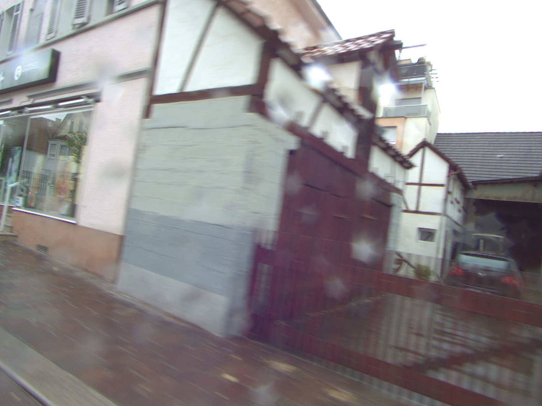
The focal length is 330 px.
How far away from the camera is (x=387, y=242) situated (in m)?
8.72

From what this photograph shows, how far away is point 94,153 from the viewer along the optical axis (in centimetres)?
634

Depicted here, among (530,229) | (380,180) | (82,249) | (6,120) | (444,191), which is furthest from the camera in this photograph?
(530,229)

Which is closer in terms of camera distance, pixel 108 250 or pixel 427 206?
pixel 108 250

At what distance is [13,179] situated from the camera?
9780 millimetres

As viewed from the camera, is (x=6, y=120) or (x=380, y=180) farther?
(x=6, y=120)

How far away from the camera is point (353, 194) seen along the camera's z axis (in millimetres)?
6677

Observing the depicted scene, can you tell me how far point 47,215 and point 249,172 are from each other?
5.22m

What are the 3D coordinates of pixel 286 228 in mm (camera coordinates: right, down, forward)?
(222, 351, 4842)

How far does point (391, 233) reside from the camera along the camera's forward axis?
346 inches

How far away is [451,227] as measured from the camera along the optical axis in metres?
15.0

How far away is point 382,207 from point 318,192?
3345mm

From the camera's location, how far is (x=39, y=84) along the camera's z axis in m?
8.15

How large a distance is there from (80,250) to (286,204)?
4044 millimetres

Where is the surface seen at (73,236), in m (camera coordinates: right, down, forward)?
(-3.71, 0.60, 6.34)

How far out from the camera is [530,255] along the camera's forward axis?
18.4m

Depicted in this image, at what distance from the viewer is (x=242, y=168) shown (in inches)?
161

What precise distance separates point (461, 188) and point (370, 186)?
11.8 meters

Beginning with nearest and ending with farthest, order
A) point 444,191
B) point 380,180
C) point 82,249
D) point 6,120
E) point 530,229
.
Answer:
point 82,249 → point 380,180 → point 6,120 → point 444,191 → point 530,229

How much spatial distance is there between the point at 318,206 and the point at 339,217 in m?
0.83

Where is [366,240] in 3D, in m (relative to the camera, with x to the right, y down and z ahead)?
(2.17, 0.82, 7.52)

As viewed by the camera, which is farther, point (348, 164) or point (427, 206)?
point (427, 206)

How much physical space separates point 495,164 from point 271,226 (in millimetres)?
23342
